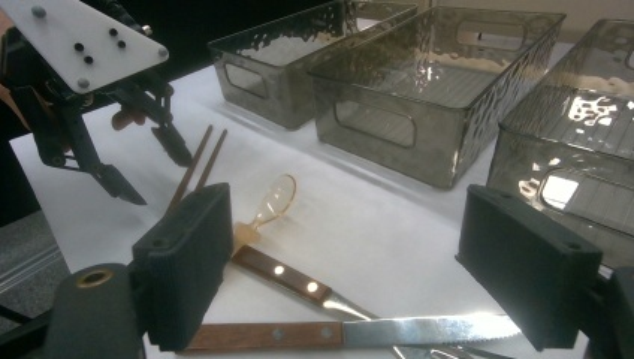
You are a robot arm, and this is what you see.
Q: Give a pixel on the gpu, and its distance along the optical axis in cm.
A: gpu not found
